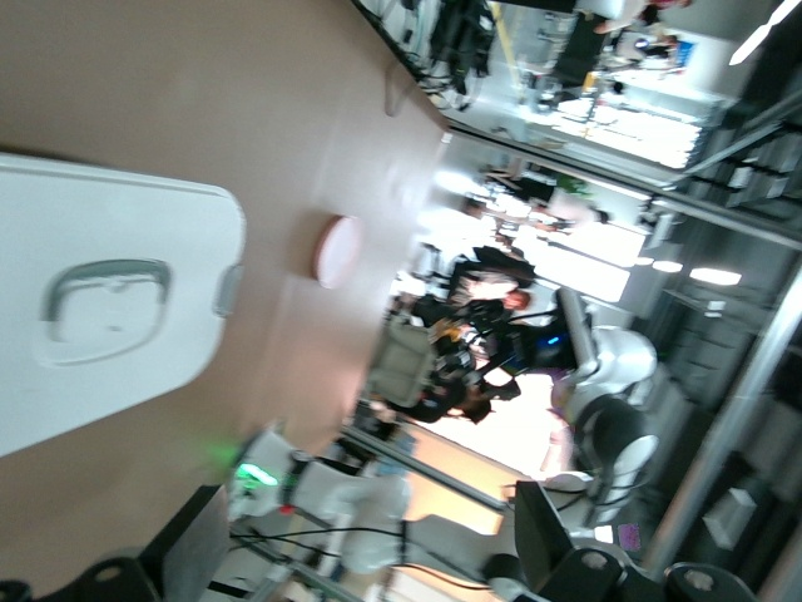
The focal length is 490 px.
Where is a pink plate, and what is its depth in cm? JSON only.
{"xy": [336, 248], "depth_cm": 115.4}
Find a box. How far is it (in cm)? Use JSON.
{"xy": [113, 301], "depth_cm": 42.7}
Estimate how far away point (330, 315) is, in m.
1.312
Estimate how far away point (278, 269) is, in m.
0.969
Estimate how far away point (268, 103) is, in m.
0.749
